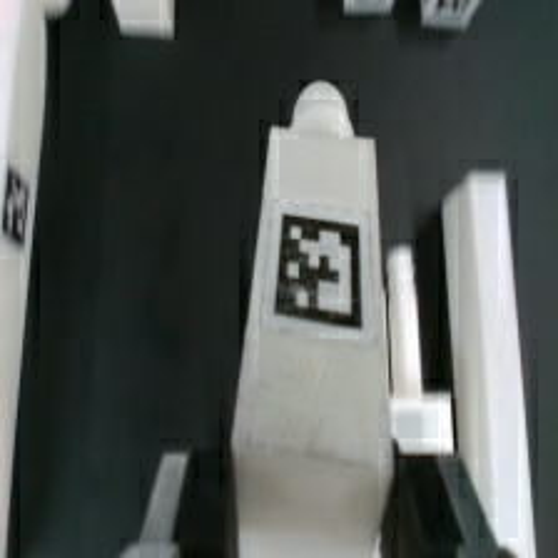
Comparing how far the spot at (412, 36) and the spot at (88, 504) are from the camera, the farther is the spot at (412, 36).
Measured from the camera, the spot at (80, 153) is 215 millimeters away.
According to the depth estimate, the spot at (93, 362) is 206 millimeters from the camera.
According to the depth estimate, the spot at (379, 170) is 235 millimeters from the camera.
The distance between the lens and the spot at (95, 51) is 222 millimeters.
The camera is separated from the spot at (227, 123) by 227 millimeters.
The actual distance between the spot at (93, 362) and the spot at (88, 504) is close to 40 millimeters.
